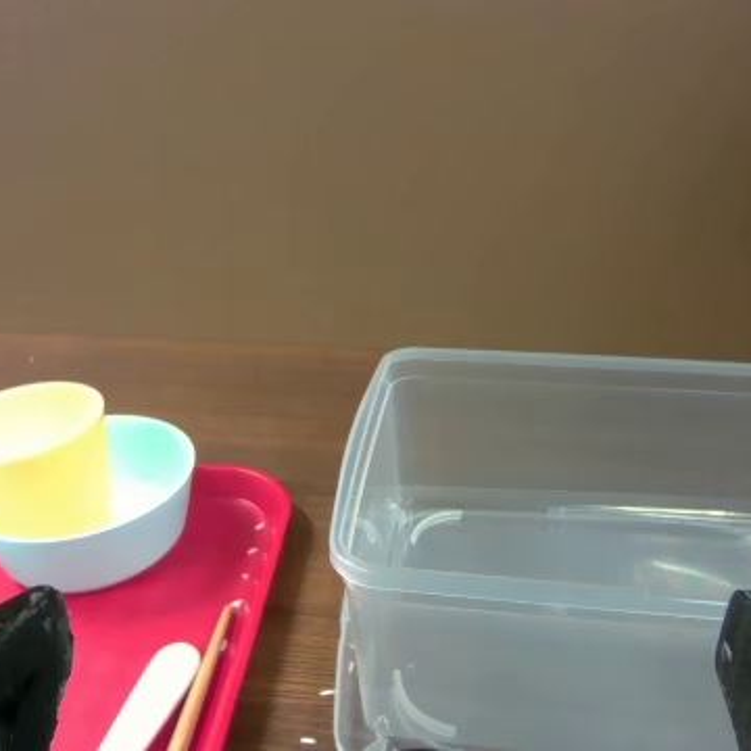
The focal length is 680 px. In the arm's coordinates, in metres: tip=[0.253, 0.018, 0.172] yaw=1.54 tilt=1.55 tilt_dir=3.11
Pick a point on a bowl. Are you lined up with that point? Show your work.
Bowl: pixel (82, 562)
Spot straight below the gripper: below the image
Offset right in the image ≈ -0.150 m
Offset up in the image ≈ 0.180 m
Image right, in the arm's axes = (cos(yaw), sin(yaw)) = (cos(1.54), sin(1.54)) = (0.031, 1.000)
Image up, in the arm's axes = (-sin(yaw), cos(yaw)) = (-1.000, 0.031)
Move = offset right · image right + offset up · image up = -0.150 · (0.031, 1.000) + 0.180 · (-1.000, 0.031) = (-0.185, -0.144) m
Target = tip + move = (0.253, 0.018) + (-0.185, -0.144) = (0.068, -0.126) m
Distance to move = √((-0.185)² + (-0.144)²) = 0.234 m
Lined up (within 0.02 m)? 0.234 ≥ 0.02, so no
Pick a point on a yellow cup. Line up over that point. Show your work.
Yellow cup: pixel (21, 441)
Spot straight below the gripper: below the image
Offset right in the image ≈ -0.188 m
Offset up in the image ≈ 0.216 m
Image right, in the arm's axes = (cos(yaw), sin(yaw)) = (cos(1.54), sin(1.54)) = (0.031, 1.000)
Image up, in the arm's axes = (-sin(yaw), cos(yaw)) = (-1.000, 0.031)
Move = offset right · image right + offset up · image up = -0.188 · (0.031, 1.000) + 0.216 · (-1.000, 0.031) = (-0.222, -0.181) m
Target = tip + move = (0.253, 0.018) + (-0.222, -0.181) = (0.031, -0.163) m
Distance to move = √((-0.222)² + (-0.181)²) = 0.286 m
Lined up to begin with (within 0.02 m)? 0.286 ≥ 0.02, so no
